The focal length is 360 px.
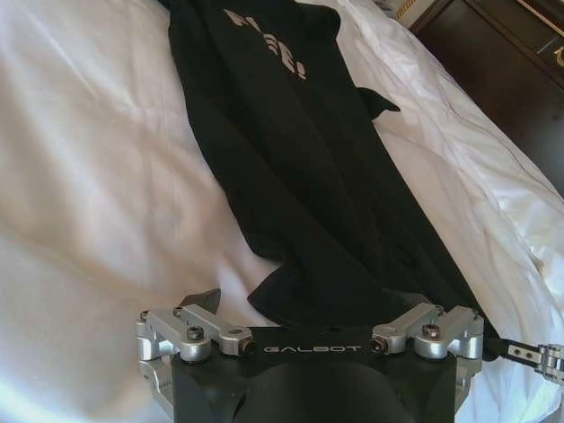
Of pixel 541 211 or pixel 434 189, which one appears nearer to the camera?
pixel 434 189

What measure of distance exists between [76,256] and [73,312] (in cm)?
2.7

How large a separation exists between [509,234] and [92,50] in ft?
2.501

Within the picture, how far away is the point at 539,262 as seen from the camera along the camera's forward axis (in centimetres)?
68.7

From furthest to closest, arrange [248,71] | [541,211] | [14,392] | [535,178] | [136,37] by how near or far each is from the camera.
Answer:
[535,178]
[541,211]
[248,71]
[136,37]
[14,392]

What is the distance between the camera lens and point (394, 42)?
1137 millimetres

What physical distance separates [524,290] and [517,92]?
5.015ft

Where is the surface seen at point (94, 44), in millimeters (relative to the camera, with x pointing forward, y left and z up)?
(252, 133, 119)

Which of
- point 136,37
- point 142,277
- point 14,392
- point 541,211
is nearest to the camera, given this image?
point 14,392

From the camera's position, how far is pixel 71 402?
0.434 feet

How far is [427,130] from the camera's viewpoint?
85.1cm

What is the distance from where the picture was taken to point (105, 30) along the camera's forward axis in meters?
0.268

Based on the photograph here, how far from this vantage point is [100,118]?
0.217 m

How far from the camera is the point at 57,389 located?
0.431 ft

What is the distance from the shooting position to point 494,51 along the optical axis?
5.942ft

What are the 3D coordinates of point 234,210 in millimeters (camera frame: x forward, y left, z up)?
(241, 32, 0)

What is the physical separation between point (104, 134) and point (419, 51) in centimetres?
126.4

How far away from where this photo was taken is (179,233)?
20.0cm

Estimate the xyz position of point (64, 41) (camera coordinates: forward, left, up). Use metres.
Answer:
(0.237, 0.146, 0.114)

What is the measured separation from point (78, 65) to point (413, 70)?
1.007 meters

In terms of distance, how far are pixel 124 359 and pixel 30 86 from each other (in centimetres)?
16.5

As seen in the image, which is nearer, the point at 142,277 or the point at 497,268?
the point at 142,277

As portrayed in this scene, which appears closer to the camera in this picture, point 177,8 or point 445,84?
point 177,8
